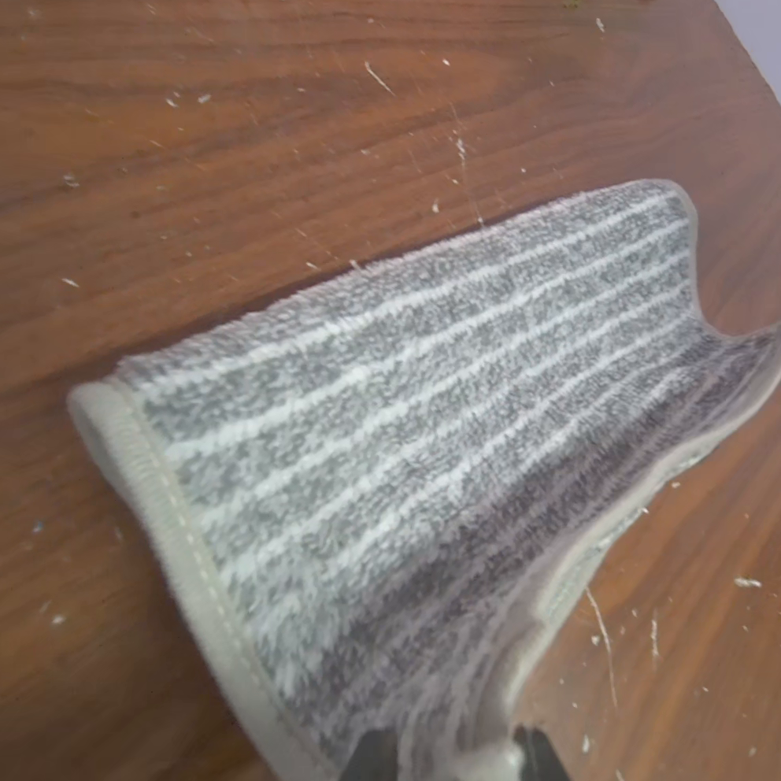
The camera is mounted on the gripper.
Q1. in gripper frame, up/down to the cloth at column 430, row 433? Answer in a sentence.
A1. In the end effector frame, the vertical misalignment between the approach axis and the cloth at column 430, row 433 is 11 mm up.

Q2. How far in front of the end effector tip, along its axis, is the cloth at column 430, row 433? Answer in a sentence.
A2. Along the tool axis, the cloth at column 430, row 433 sits beyond the tool tip by 81 mm.

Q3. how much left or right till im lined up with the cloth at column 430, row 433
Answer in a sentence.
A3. The left/right displacement of the cloth at column 430, row 433 relative to the tool tip is 6 mm to the left.

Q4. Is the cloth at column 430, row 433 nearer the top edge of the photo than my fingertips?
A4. Yes.

